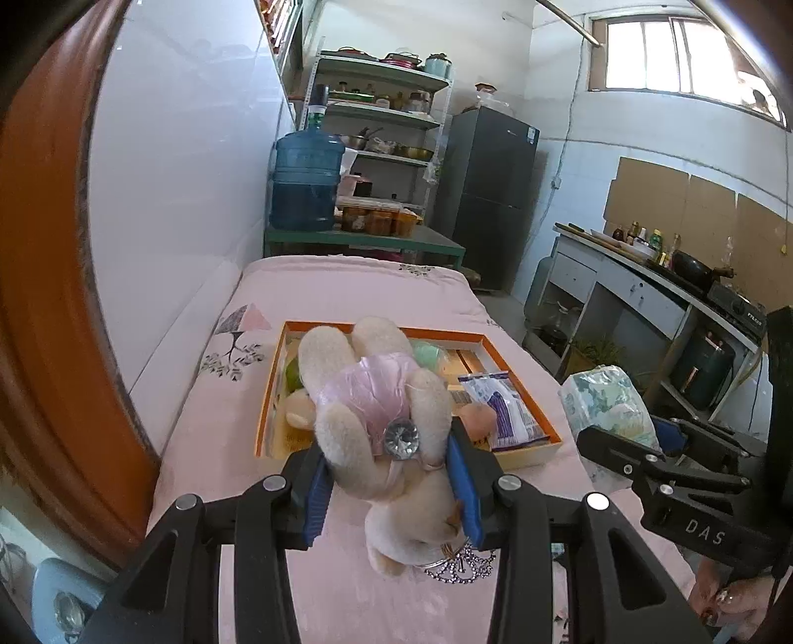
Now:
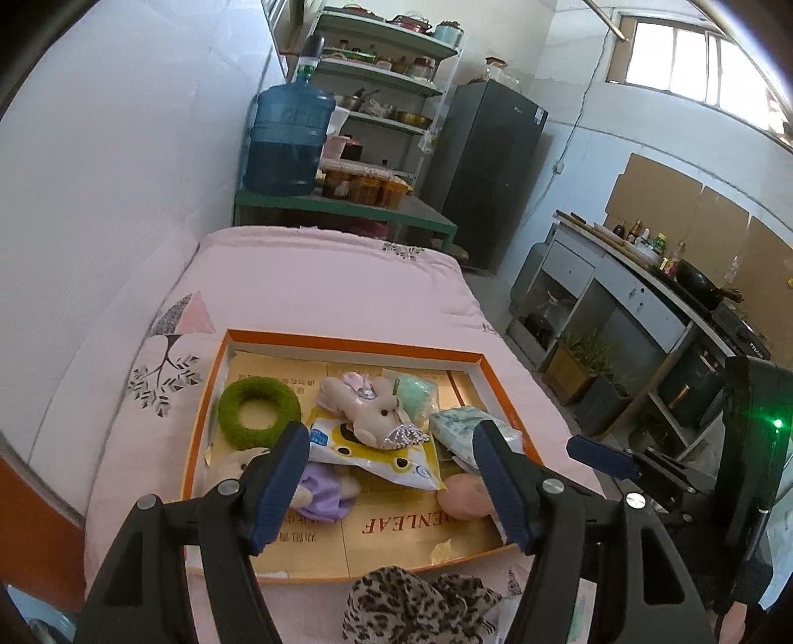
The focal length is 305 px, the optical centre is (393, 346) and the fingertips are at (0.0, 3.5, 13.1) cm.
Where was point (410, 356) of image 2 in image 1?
[426, 338]
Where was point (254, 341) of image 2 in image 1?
[307, 329]
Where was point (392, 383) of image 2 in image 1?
[412, 348]
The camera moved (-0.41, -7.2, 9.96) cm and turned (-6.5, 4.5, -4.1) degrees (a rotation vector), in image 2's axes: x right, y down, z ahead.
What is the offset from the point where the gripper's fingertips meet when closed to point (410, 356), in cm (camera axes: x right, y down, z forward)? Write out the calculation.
Same point in image 1: (426, 338)
Lens distortion: small
Corrected for the turn = (426, 338) rotated by (6.5, -4.5, 4.1) degrees = (404, 305)
Disparity in y = 305 - 356 = -51 px
Pixels from centre = 305 - 346 = -41 px
Depth = (focal length · move down - pixels from centre · move ahead) / disparity = (305 · (-7.2) - (-41) · 9.96) / (-51) = (-2196 - (-408.36)) / (-51) = -1787.64 / (-51) = 35.1 cm
Right of the camera = (x - centre x) · depth / focal length = (410 - 393) · 35.1 / 305 = 2.0 cm
Down from the camera = (y - centre y) · depth / focal length = (356 - 346) · 35.1 / 305 = 1.2 cm
From the fingertips = (right, down, depth) - fingertips = (2.0, 1.2, 35.1) - (0.0, 3.5, 13.1) = (2.0, -2.3, 22.0) cm
Between the fingers? no
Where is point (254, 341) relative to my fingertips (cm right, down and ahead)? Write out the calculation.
Same point in image 1: (307, 329)
Lens distortion: small
Corrected for the turn = (307, 329) rotated by (6.5, -4.5, 4.1) degrees = (282, 286)
Disparity in y = 286 - 341 = -55 px
Pixels from centre = 286 - 346 = -60 px
Depth = (focal length · move down - pixels from centre · move ahead) / disparity = (305 · (-7.2) - (-60) · 9.96) / (-55) = (-2196 - (-597.6)) / (-55) = -1598.4 / (-55) = 29.1 cm
Right of the camera ≈ -14.2 cm
Down from the camera ≈ -0.5 cm
From the fingertips = (right, down, depth) - fingertips = (-14.2, -0.5, 29.1) - (0.0, 3.5, 13.1) = (-14.2, -4.0, 16.0) cm
Between the fingers? no
